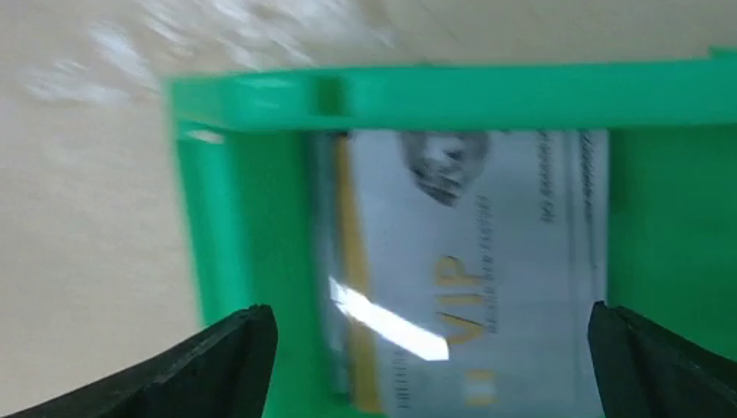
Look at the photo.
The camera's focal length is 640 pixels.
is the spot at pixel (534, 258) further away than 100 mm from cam yes
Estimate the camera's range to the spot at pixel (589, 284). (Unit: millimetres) That's 168 mm.
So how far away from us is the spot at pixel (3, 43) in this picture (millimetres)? It's about 205 mm away.
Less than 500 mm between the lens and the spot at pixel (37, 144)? yes
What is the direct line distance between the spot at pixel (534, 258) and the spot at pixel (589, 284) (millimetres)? Just about 17 mm.
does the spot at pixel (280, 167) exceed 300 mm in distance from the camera no
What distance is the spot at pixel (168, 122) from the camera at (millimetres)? Looks like 201 mm.
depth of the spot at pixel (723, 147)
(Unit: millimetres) I'd say 167 mm.
